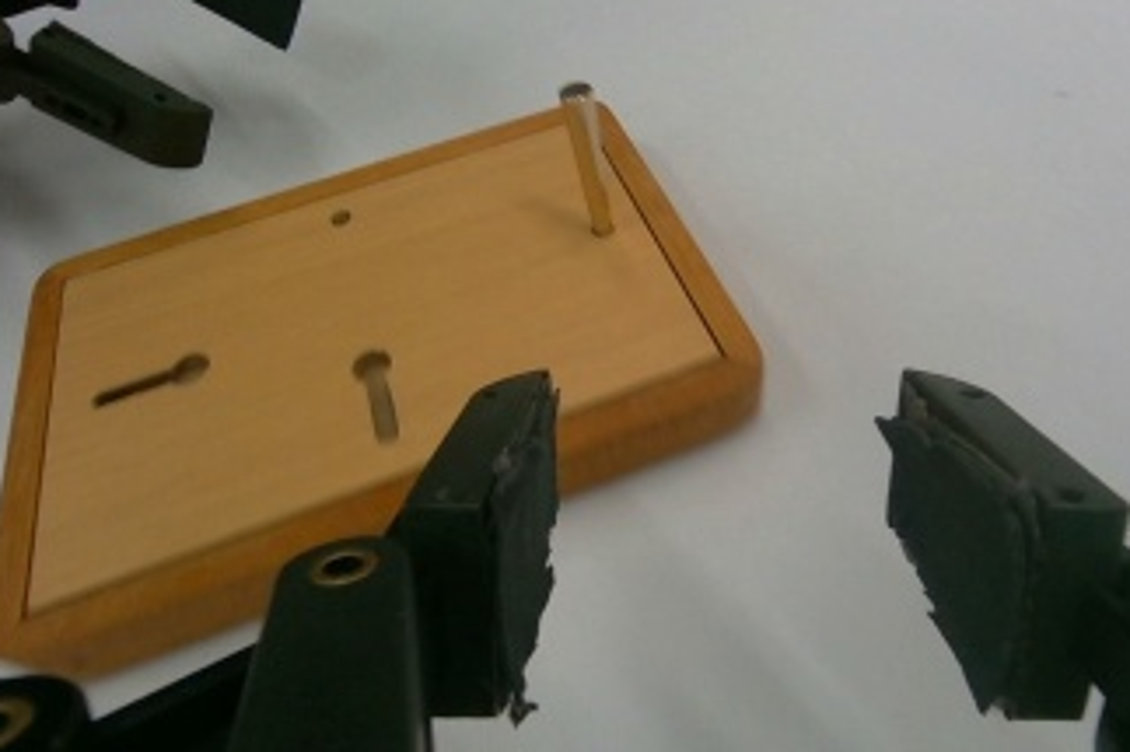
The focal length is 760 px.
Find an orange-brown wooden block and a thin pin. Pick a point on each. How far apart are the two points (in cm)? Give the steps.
Orange-brown wooden block: pixel (260, 351), depth ~ 18.8 cm
Thin pin: pixel (582, 117), depth ~ 19.9 cm
Gap in the image plane ~ 10.0 cm
Depth gap = 19.9 - 18.8 = 1.1 cm
Straight-line distance = sqrt(gap in the image plane**2 + depth gap**2) = sqrt(10.0**2 + 1.1**2) = 10.1 cm
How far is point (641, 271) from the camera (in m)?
0.194
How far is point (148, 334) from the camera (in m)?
0.194
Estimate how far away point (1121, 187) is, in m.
0.230
